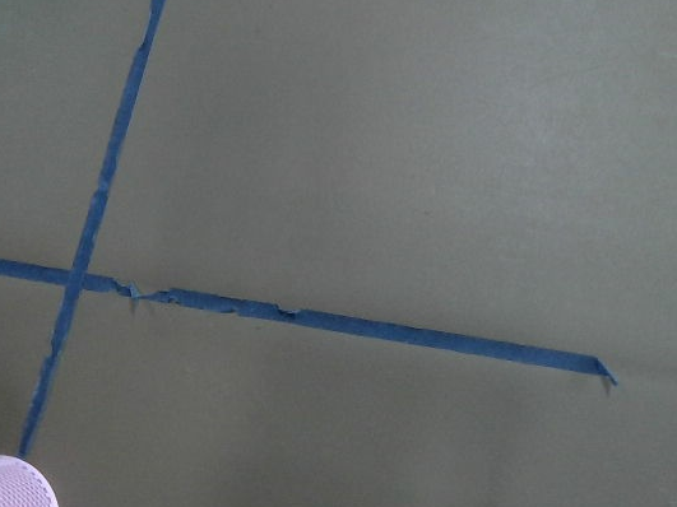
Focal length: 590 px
1. Point (534, 7) is how far from the camera? (in centimetres) Just the number.
39.8
2. So how far away from us is point (355, 399) in this picture? (in centimetres) Just the number.
33.6
3. When you look at this photo, can you tell me which of the two, point (398, 316) or point (221, 75), is positioned farther away from the camera that took it?
point (221, 75)
4. Point (293, 363) — depth? (in centimetres) Just the number.
34.4
